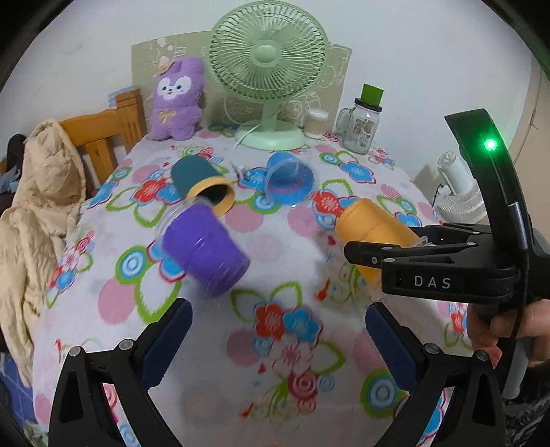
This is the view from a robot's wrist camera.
The z-distance from the camera to point 247,194 is 32 cm.
Of point 105,189 and point 193,261, the shallower in depth is point 193,261.
Looking through the camera, point 187,209 is about 19 cm away.
In this photo, of point 387,276 and point 341,152, the more distant one is point 341,152.
The Euclidean distance from point 105,189 to point 387,276 measures 46 cm.
